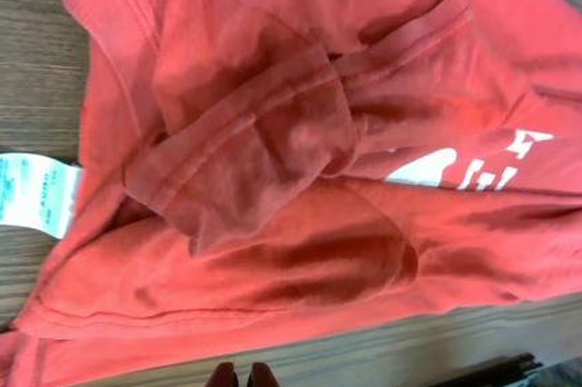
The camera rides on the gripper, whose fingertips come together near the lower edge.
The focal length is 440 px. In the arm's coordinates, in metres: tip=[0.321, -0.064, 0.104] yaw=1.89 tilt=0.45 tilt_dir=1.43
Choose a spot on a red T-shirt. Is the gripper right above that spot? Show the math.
Red T-shirt: pixel (492, 160)
Where the gripper would land: (148, 183)
Error right in the image ≈ 0.221 m
Error up in the image ≈ -0.049 m (as if seen from straight overhead; perspective puts the point's pixel above the landing spot)
Image right, in the arm's axes = (cos(yaw), sin(yaw)) = (cos(1.89), sin(1.89)) = (-0.314, 0.949)
Image up, in the arm's axes = (-sin(yaw), cos(yaw)) = (-0.949, -0.314)
Move = error right × image right + error up × image up = 0.221 × (-0.314, 0.949) + (-0.049) × (-0.949, -0.314) = (-0.023, 0.225) m
New position = tip + move = (0.321, -0.064) + (-0.023, 0.225) = (0.298, 0.161) m
Distance to move = √((-0.023)² + 0.225²) = 0.226 m
Lined up (within 0.02 m)? 0.226 ≥ 0.02, so no
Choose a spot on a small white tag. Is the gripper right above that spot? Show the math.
Small white tag: pixel (23, 197)
Where the gripper would land: (148, 183)
Error right in the image ≈ -0.045 m
Error up in the image ≈ -0.011 m
Image right, in the arm's axes = (cos(yaw), sin(yaw)) = (cos(1.89), sin(1.89)) = (-0.314, 0.949)
Image up, in the arm's axes = (-sin(yaw), cos(yaw)) = (-0.949, -0.314)
Move = error right × image right + error up × image up = -0.045 × (-0.314, 0.949) + (-0.011) × (-0.949, -0.314) = (0.025, -0.039) m
New position = tip + move = (0.321, -0.064) + (0.025, -0.039) = (0.346, -0.103) m
Distance to move = √(0.025² + (-0.039)²) = 0.046 m
Lined up (within 0.02 m)? 0.046 ≥ 0.02, so no
